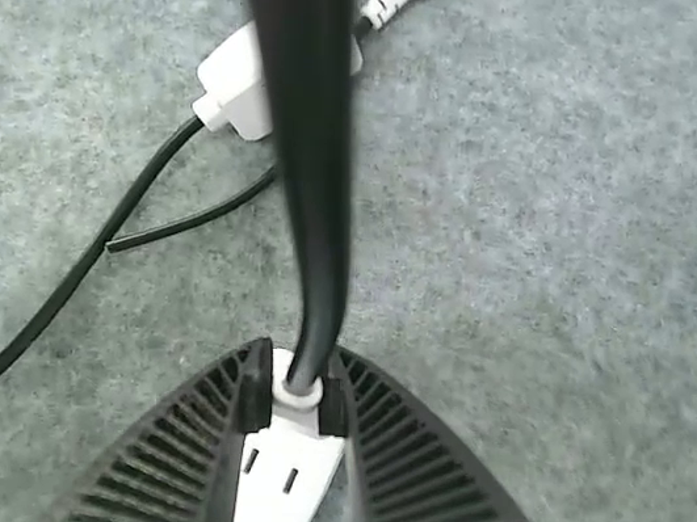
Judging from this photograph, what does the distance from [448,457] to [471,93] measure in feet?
0.514

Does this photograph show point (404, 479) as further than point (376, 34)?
No

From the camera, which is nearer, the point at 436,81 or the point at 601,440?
the point at 601,440

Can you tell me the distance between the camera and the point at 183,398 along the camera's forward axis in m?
0.106

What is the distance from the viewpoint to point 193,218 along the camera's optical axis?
20.2 centimetres

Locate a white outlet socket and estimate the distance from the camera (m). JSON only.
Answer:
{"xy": [278, 468], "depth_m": 0.168}

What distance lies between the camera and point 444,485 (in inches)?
3.54

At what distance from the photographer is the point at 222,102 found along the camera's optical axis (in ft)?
0.607

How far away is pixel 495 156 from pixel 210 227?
0.340 feet

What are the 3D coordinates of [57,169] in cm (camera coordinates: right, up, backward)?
(-10.2, 3.2, -20.5)

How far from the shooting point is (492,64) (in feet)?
0.727

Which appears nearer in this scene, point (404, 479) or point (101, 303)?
point (404, 479)

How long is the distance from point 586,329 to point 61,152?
18.8 cm

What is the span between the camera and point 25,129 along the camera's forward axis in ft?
0.687

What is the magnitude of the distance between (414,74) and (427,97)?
0.010 metres

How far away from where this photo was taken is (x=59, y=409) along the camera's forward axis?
191mm

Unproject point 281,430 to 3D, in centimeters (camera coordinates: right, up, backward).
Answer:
(-1.9, -4.9, -17.1)

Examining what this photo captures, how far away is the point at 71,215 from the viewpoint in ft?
0.660
